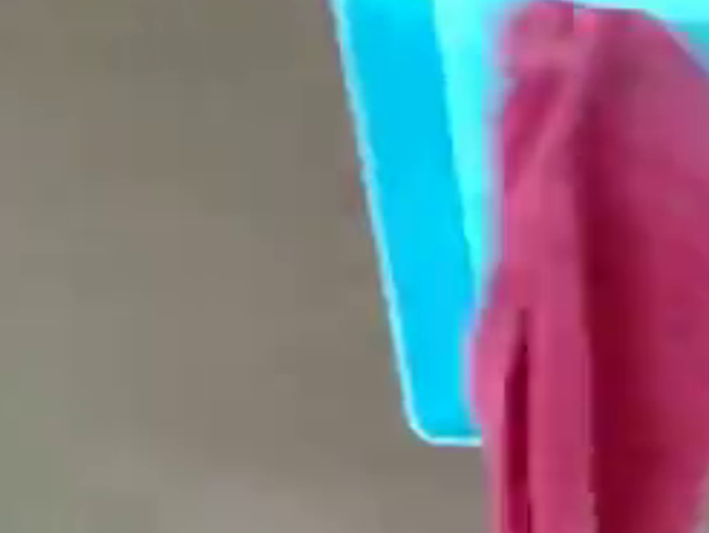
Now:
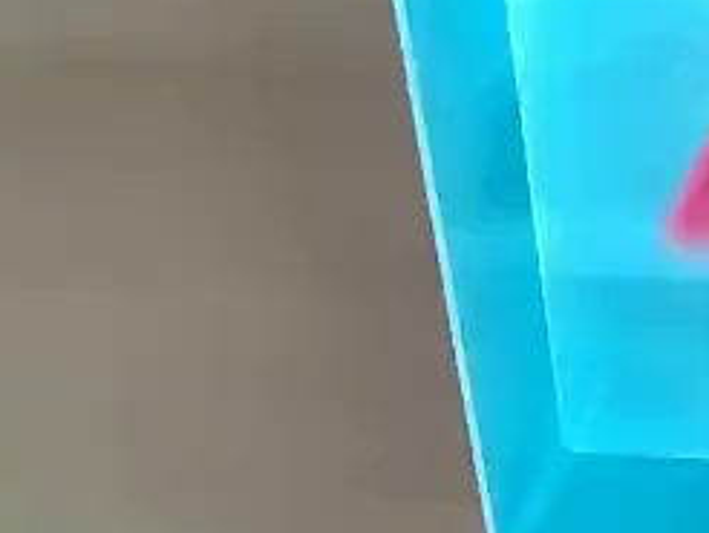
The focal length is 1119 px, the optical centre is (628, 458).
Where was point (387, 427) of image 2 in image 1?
[329, 328]
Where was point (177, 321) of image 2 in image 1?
[144, 229]
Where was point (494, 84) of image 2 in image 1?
[415, 11]
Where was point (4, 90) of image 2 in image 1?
out of view
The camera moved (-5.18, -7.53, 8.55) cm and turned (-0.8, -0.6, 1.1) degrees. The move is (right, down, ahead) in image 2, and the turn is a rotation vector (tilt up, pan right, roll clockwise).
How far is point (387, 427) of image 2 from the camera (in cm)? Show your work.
Same point in image 1: (329, 328)
Lens distortion: small
Corrected for the turn = (329, 328) rotated by (0.8, 0.6, -1.1) degrees = (338, 318)
Shift in y = 318 - 427 = -109 px
Pixels from centre = 318 - 458 = -140 px
Depth = (focal length × move down - pixels from centre × move ahead) / shift = (1119 × (-7.53) - (-140) × 8.55) / (-109) = (-8426.07 - (-1197)) / (-109) = -7229.07 / (-109) = 66.3 cm
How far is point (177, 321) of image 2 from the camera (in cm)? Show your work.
Same point in image 1: (144, 229)
Lens distortion: small
Corrected for the turn = (144, 229) rotated by (0.8, 0.6, -1.1) degrees = (152, 223)
Shift in y = 223 - 321 = -98 px
Pixels from centre = 223 - 458 = -235 px
Depth = (focal length × move down - pixels from centre × move ahead) / shift = (1119 × (-7.53) - (-235) × 8.55) / (-98) = (-8426.07 - (-2009.25)) / (-98) = -6416.82 / (-98) = 65.5 cm
